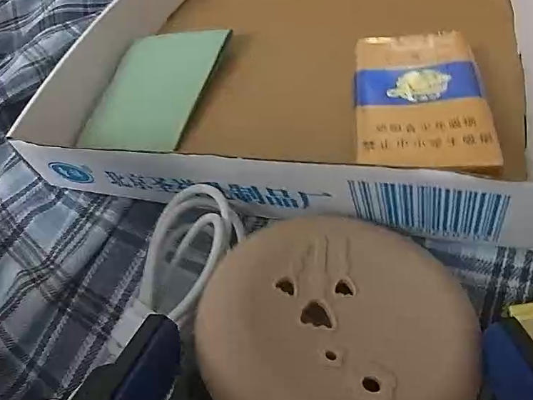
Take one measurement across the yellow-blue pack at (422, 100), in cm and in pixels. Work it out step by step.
Physical size ~ 5.2 cm
Edge pixels: (355, 103), (486, 99)
Size in pixels = sqrt((486 - 355)**2 + (103 - 99)**2) = 131 px
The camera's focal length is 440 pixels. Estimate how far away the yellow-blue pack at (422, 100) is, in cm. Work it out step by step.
Distance from the camera = focal length * physical size / size in pixels = 440 * 5.2 / 131 = 17.5 cm
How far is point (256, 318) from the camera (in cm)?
11.0
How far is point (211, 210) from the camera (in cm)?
15.6
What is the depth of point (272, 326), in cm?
10.9
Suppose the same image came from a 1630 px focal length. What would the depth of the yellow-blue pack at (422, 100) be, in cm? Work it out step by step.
Distance from the camera = focal length * physical size / size in pixels = 1630 * 5.2 / 131 = 64.7 cm
